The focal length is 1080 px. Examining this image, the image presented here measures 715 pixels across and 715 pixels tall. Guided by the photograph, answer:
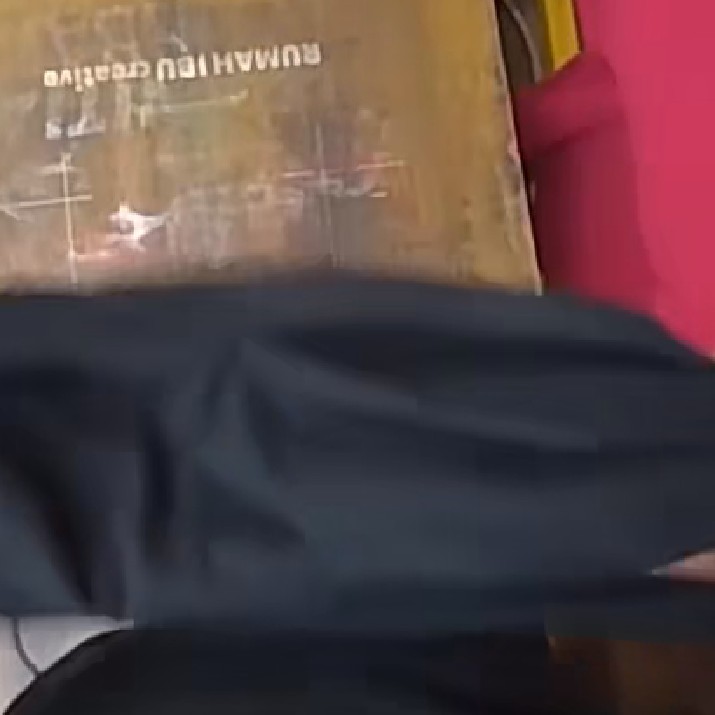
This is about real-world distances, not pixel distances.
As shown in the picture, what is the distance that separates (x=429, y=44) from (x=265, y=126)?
0.392ft

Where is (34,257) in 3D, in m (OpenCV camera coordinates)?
(-0.197, -0.061, 0.637)

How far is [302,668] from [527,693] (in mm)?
91

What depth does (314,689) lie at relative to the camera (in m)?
0.456

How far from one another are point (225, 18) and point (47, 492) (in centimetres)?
44.5

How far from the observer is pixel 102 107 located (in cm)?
65.3

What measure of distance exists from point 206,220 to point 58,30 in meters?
0.155

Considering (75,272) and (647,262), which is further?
(647,262)

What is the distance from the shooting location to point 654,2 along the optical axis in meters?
0.703

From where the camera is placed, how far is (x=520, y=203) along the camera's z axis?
0.681 meters

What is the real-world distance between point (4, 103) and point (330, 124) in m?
0.205

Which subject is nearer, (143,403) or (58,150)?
(143,403)

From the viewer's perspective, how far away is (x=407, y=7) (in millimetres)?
685

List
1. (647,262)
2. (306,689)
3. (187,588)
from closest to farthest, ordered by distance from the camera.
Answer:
(187,588), (306,689), (647,262)

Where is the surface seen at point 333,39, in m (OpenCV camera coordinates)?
(-0.015, -0.202, 0.674)

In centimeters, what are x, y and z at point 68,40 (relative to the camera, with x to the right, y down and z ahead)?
(-18.2, -20.0, 65.6)

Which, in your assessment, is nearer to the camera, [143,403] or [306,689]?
[143,403]

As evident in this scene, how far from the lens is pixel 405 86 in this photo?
689 mm

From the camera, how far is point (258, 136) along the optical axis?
0.664 meters

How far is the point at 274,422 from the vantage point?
12.60 inches

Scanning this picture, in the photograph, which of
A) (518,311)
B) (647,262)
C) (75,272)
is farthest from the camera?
(647,262)

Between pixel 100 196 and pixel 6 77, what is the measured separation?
98 mm

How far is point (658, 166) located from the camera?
72.0cm
